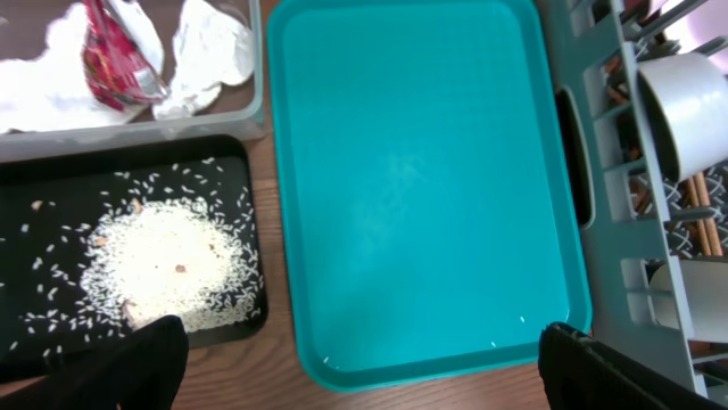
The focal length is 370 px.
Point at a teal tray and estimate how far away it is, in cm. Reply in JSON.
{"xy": [421, 183], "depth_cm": 39.6}
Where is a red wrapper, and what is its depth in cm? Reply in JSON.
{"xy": [115, 47], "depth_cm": 35.5}
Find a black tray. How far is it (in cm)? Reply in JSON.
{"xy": [34, 194], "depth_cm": 35.7}
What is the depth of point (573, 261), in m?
0.39
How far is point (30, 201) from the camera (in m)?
0.36
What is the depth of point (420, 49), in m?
0.41
